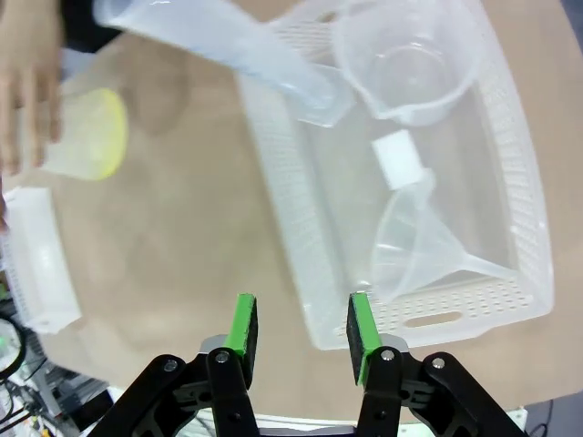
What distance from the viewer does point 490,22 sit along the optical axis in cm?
23.9

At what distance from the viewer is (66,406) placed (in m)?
1.282

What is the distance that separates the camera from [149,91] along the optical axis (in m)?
0.392

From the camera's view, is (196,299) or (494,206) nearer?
(494,206)

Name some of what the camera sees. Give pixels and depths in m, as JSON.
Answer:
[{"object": "small white block", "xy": [398, 157], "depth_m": 0.300}]

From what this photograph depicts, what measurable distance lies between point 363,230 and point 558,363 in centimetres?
28.4

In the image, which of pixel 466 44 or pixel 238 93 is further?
pixel 238 93

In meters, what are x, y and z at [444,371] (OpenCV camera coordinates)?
(0.050, 0.049, 0.094)

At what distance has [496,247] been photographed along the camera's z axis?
0.279 metres

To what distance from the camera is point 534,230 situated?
0.709 feet

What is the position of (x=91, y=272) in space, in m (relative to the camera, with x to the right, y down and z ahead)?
(-0.361, 0.088, 0.508)

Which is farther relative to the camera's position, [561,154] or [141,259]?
[141,259]

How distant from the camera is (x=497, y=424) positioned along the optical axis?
6.8 centimetres

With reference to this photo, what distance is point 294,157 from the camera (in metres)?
0.314

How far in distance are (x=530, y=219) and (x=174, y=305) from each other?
44.1 cm

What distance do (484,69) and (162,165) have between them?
1.253ft

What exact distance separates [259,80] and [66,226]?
1.701 feet

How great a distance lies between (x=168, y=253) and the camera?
42.6 cm
